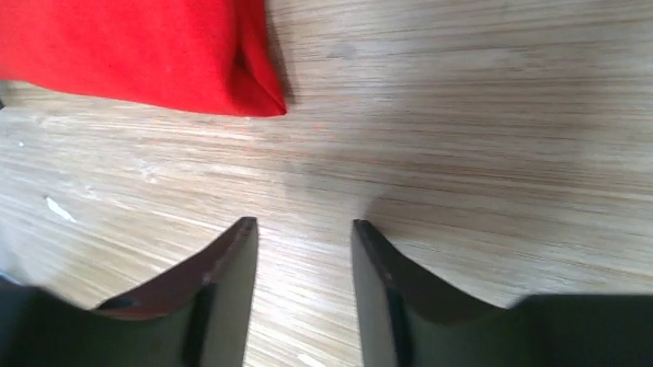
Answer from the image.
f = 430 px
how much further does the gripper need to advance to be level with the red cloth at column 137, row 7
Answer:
Looks like 5 cm.
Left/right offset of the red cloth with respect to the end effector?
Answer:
5 cm to the left.
